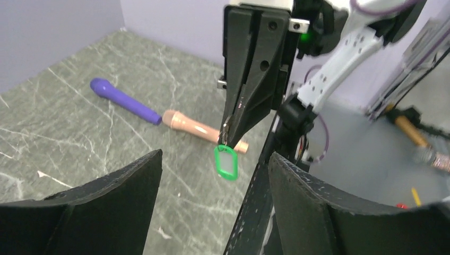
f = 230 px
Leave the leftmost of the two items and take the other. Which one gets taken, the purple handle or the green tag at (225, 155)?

the green tag

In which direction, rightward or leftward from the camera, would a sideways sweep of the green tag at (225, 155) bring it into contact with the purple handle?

leftward

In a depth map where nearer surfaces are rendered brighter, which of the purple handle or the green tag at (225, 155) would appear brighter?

the green tag

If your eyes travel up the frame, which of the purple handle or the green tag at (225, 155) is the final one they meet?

the purple handle

